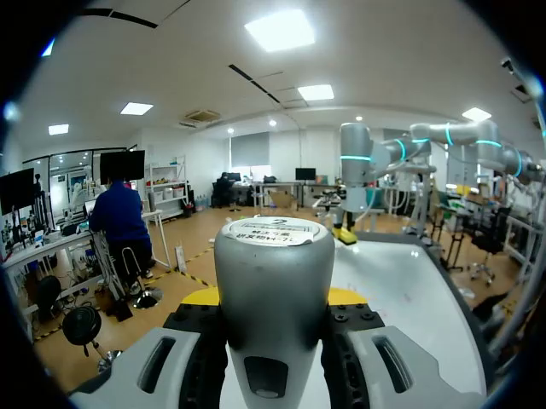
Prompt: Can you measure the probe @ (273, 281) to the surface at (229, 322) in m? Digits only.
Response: 0.03

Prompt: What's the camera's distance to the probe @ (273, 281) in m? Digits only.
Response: 0.06

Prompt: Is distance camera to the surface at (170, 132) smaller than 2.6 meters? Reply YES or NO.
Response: NO

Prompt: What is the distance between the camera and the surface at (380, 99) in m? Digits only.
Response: 2.70

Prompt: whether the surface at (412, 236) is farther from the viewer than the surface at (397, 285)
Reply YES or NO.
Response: YES

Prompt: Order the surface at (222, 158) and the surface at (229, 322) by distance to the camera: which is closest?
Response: surface at (229, 322)

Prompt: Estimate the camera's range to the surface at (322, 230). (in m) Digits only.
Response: 0.08

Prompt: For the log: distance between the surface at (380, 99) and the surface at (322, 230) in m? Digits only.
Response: 4.05

